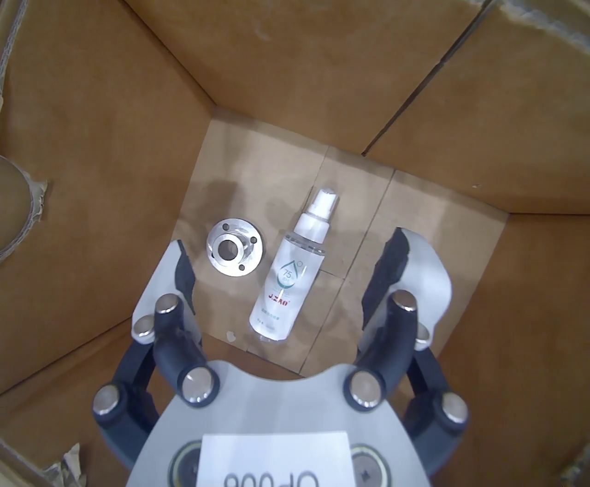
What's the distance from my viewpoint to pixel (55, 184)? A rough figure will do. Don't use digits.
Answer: one hundred three millimetres
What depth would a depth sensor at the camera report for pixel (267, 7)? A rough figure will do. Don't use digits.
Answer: seventy-five millimetres
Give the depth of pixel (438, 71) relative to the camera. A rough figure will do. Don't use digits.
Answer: seventy-five millimetres
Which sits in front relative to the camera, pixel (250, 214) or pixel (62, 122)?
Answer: pixel (62, 122)
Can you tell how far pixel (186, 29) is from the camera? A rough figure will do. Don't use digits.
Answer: one hundred one millimetres
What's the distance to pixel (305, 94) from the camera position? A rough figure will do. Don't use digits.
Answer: one hundred twenty-six millimetres
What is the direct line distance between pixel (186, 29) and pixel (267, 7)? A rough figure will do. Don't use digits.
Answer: fifty-four millimetres
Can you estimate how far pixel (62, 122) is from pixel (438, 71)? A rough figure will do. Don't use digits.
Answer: one hundred sixty-three millimetres
